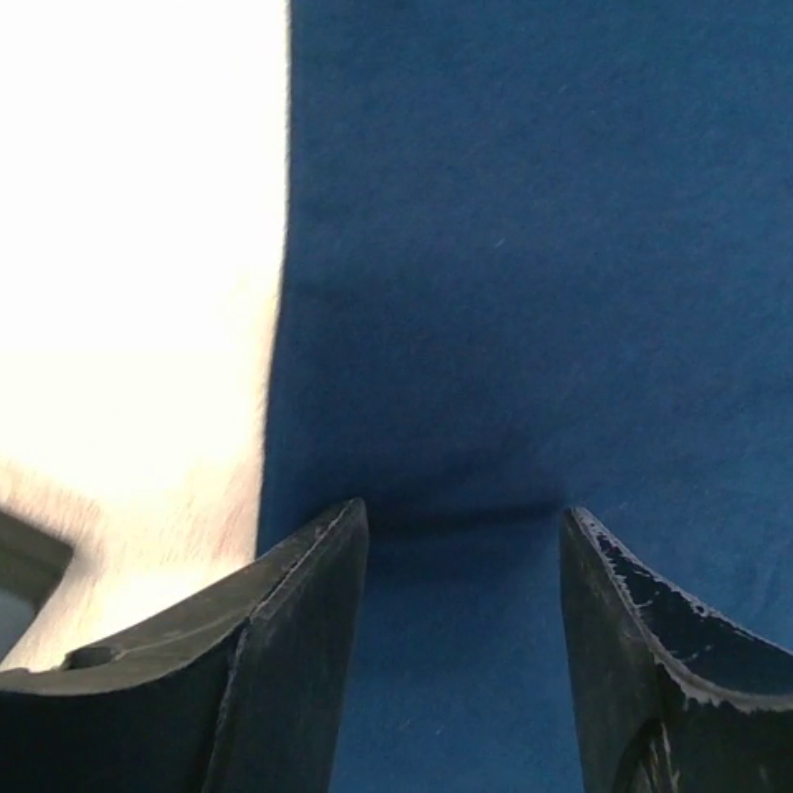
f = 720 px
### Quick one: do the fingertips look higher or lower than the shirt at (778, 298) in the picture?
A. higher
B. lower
B. lower

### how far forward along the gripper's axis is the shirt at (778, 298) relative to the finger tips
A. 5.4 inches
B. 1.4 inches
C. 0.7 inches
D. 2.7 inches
B. 1.4 inches

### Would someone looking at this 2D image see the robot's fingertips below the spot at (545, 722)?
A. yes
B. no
B. no

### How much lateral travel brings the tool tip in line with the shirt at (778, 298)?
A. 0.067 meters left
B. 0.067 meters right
B. 0.067 meters right

